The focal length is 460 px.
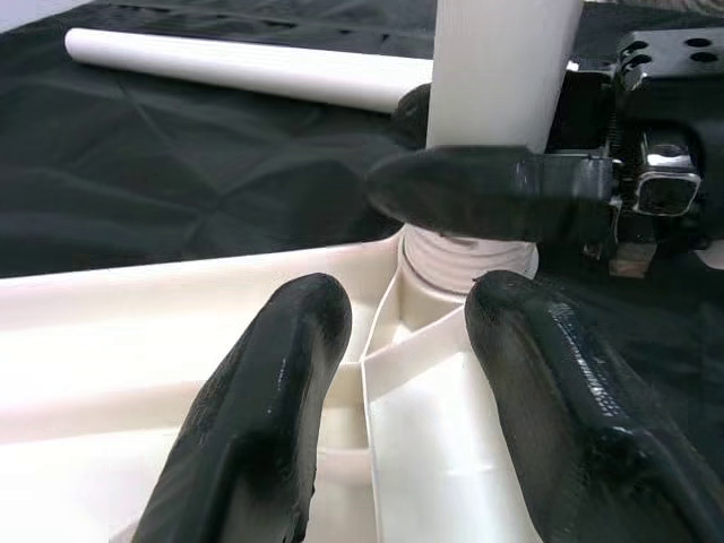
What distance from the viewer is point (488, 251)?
136mm

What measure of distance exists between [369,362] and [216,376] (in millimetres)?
75

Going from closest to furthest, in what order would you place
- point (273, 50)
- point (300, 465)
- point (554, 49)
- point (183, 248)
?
point (300, 465), point (554, 49), point (183, 248), point (273, 50)

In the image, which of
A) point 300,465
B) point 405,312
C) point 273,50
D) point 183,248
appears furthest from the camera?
point 273,50

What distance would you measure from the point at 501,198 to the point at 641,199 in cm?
3.7

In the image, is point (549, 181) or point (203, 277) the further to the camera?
point (203, 277)

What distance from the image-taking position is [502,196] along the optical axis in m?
0.116

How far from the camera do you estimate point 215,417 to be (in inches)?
2.34

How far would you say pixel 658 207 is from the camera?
118 mm

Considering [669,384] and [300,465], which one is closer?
[300,465]

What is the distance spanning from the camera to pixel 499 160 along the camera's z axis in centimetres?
11.6

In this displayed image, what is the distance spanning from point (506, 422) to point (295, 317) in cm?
4.2

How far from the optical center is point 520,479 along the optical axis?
0.246 feet

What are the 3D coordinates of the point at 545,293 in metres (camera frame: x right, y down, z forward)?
(0.032, 0.004, 0.079)

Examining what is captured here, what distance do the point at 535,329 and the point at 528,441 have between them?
1.7cm

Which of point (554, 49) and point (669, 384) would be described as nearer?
point (554, 49)

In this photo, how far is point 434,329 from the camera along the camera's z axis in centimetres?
14.3

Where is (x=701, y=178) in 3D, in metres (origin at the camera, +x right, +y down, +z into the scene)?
(0.086, -0.023, 0.115)

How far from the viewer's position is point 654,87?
0.381ft

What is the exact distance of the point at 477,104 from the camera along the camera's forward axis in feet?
0.385

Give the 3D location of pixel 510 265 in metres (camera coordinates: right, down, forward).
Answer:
(0.045, -0.001, 0.141)

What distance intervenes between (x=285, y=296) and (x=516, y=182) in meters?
0.067

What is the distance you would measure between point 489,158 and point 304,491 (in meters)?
0.089
